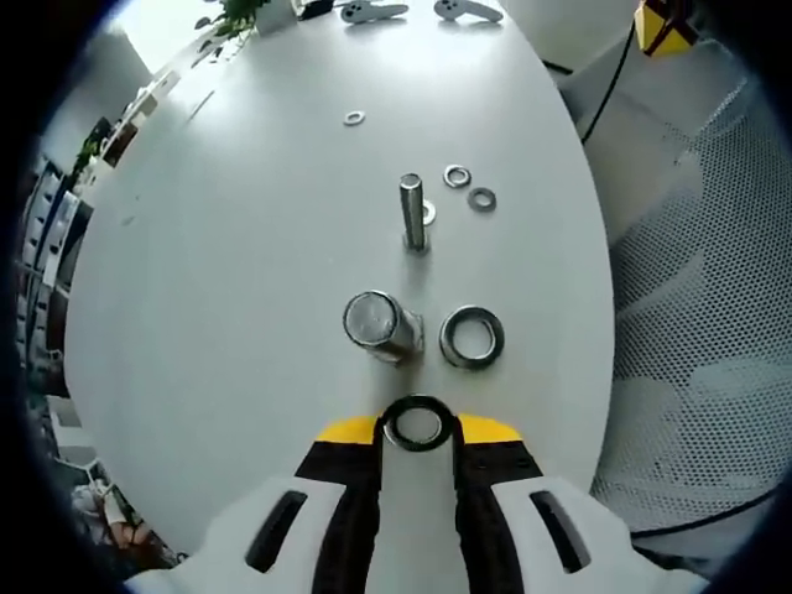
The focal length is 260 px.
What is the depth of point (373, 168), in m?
0.172
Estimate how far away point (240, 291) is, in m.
0.158
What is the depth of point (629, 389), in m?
0.127
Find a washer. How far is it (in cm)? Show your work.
Pixel: (472, 312)
Endpoints: (439, 337), (504, 337)
Size in the image = 504 - 439 = 65 px
Physical size ≈ 3.6 cm
Depth = focal length * physical size / size in the image = 260 * 3.6 / 65 = 14.4 cm
